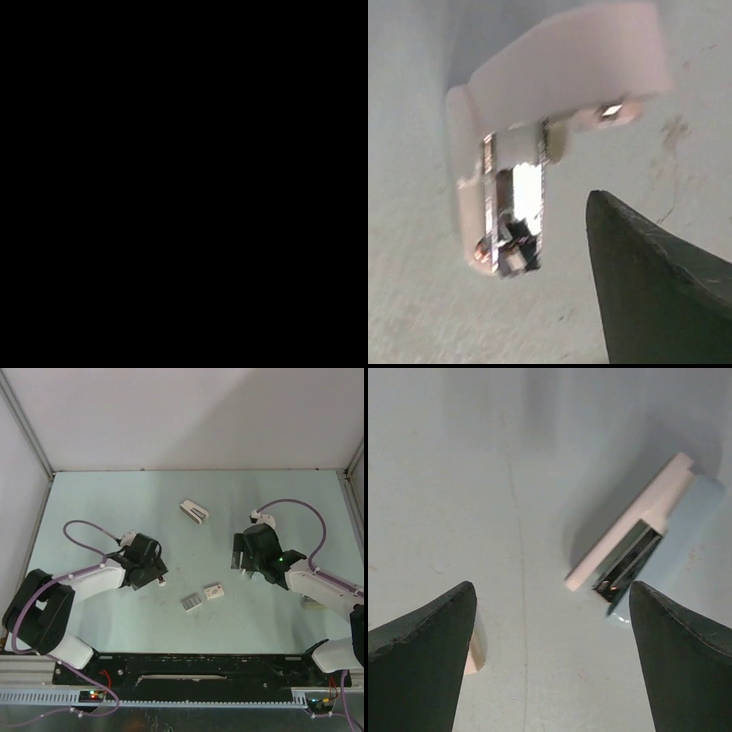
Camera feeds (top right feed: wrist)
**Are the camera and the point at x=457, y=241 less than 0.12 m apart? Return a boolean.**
False

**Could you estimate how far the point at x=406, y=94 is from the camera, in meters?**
Approximately 0.140 m.

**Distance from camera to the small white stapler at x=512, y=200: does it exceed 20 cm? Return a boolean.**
False

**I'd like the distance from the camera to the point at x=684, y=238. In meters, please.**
Approximately 0.214 m.

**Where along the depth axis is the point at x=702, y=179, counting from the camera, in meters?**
Approximately 0.205 m.

